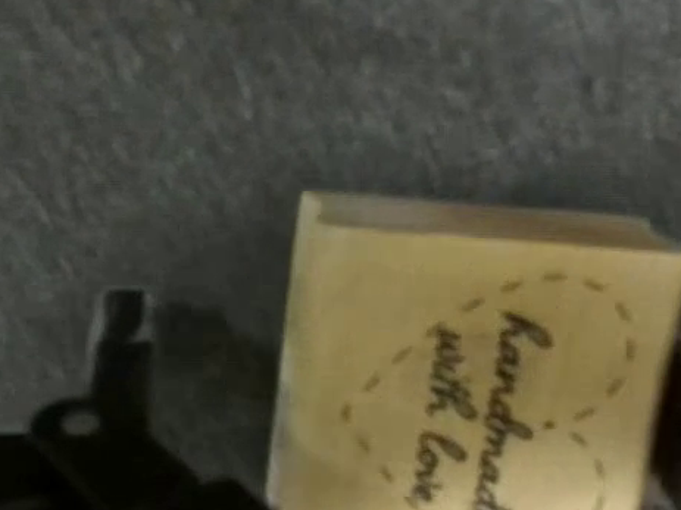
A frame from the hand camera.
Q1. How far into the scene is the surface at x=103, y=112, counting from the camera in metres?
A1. 0.158

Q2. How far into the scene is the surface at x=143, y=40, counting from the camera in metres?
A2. 0.156

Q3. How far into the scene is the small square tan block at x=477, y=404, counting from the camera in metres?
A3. 0.150

